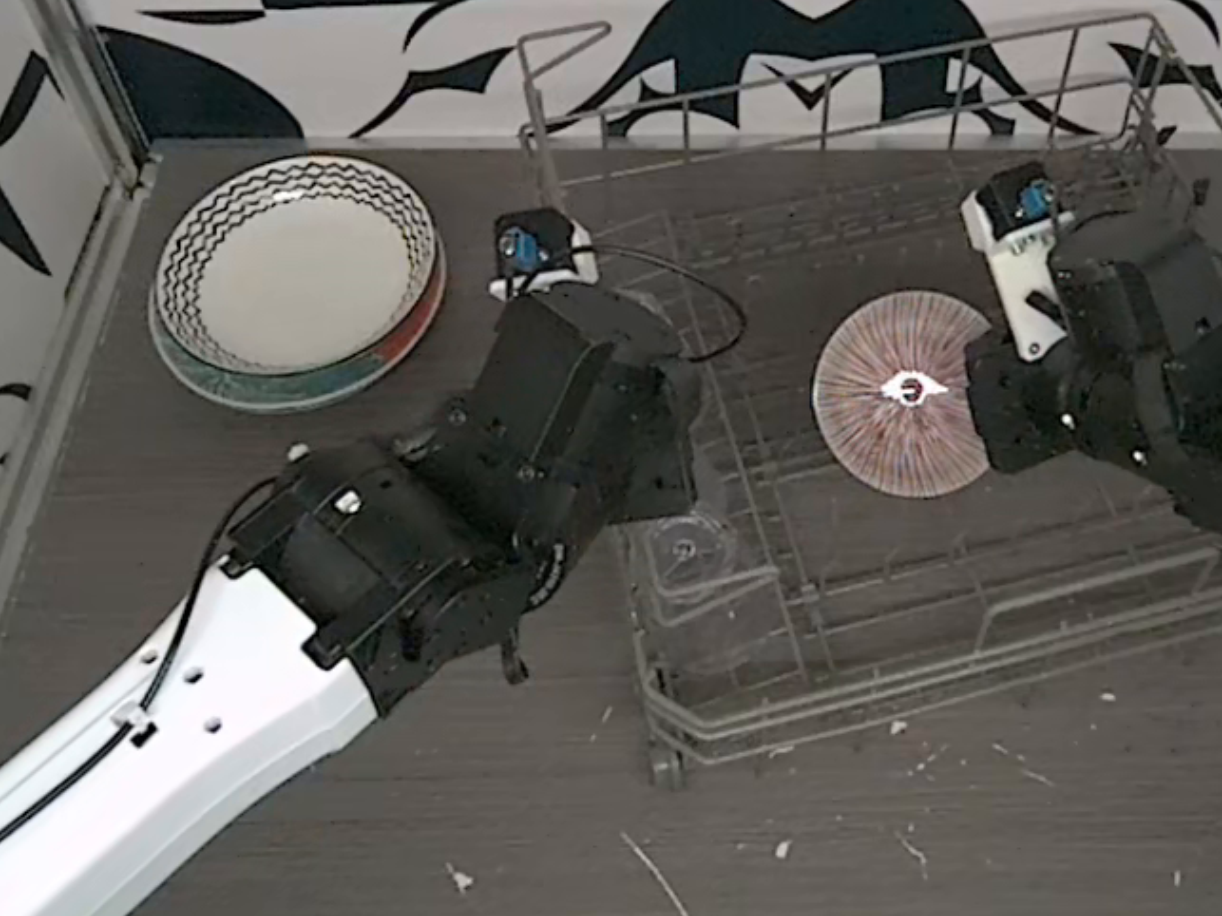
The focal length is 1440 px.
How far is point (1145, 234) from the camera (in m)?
0.605
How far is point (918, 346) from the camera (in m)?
0.834
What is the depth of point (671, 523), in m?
0.856
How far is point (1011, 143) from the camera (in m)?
1.270
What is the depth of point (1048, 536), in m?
0.956
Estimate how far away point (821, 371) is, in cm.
79.6
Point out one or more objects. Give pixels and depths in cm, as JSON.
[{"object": "clear faceted plastic cup", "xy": [688, 612], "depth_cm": 73.4}]
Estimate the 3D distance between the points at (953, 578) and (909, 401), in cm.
15.8
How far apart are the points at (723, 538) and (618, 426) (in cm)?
32.4
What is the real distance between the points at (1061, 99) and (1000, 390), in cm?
48.3
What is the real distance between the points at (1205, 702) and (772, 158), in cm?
49.5
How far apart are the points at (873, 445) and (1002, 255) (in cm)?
15.8
